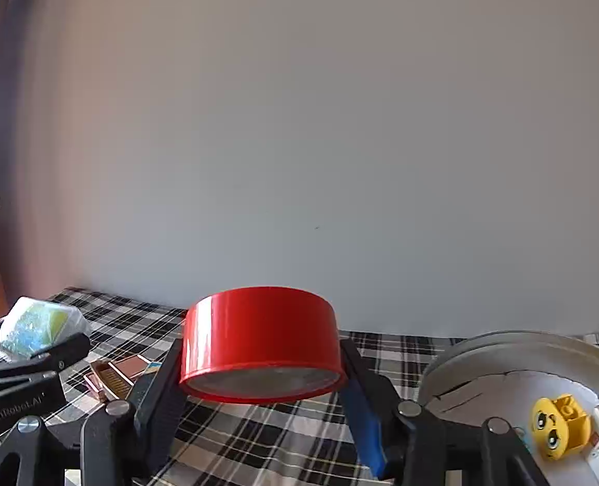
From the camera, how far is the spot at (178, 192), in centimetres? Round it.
43
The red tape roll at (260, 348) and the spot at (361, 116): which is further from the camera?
spot at (361, 116)
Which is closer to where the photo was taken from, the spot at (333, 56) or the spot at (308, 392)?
spot at (308, 392)
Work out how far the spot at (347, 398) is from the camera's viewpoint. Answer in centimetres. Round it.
10
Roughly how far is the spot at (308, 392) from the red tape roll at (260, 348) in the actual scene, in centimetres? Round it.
4
